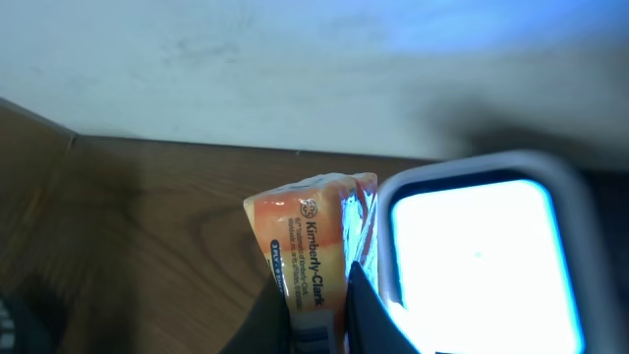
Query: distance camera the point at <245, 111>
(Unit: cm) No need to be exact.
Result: 28
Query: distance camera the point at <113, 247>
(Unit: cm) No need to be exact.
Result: 45
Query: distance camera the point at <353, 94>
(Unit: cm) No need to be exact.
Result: 20
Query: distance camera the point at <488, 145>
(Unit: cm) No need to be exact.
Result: 21
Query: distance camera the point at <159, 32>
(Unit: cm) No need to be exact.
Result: 20
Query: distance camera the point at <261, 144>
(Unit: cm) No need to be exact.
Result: 35
